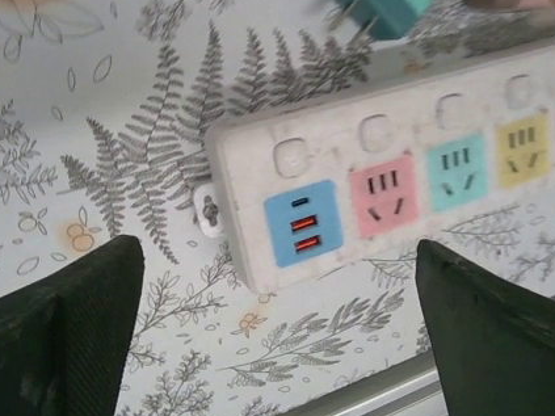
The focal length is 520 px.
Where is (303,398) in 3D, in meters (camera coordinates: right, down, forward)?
(0.015, 0.107, 0.296)

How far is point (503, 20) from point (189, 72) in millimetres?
176

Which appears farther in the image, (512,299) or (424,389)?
(424,389)

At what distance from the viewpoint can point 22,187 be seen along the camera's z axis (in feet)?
0.705

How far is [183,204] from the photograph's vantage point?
0.241 meters

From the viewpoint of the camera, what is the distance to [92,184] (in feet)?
0.736

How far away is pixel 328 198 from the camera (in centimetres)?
23.3

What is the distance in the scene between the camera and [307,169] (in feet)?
0.740

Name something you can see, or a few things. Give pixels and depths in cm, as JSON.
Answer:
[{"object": "white power strip", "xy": [449, 163], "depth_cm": 25.2}, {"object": "table", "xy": [17, 197], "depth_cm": 21.5}]

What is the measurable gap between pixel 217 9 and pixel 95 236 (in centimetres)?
11.5

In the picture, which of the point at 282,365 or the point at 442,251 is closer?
the point at 442,251

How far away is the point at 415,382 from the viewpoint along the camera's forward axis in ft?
1.067

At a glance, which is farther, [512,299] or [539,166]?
[539,166]

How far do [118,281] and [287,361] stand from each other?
0.175 metres

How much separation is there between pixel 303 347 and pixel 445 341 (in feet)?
0.560

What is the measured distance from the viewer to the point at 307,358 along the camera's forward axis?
0.951 feet

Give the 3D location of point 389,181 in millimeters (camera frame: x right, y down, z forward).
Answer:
(52, -13, 242)

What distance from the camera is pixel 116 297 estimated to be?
0.127 meters
